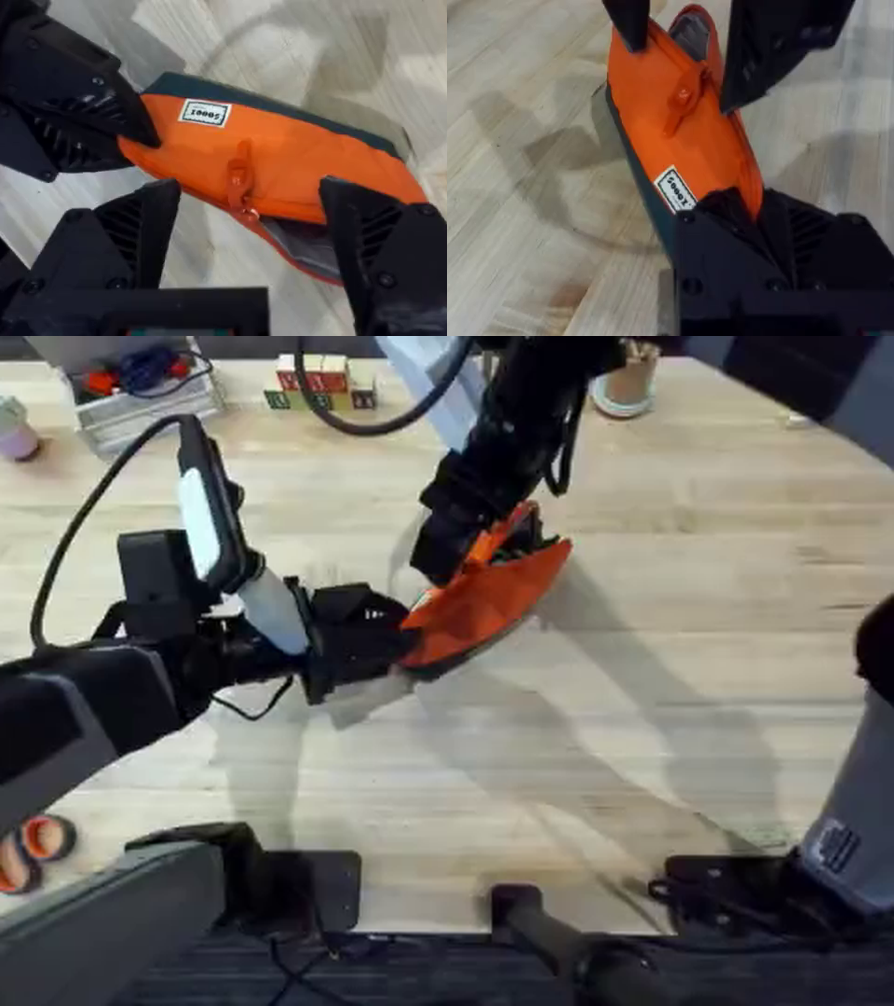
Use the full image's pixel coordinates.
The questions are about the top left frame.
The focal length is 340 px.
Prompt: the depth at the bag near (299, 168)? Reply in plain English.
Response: Depth: 22.3 cm.

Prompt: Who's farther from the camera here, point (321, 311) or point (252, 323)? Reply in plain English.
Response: Point (321, 311) is farther.

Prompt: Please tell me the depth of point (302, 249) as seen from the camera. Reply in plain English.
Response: Maybe 22.8 cm.

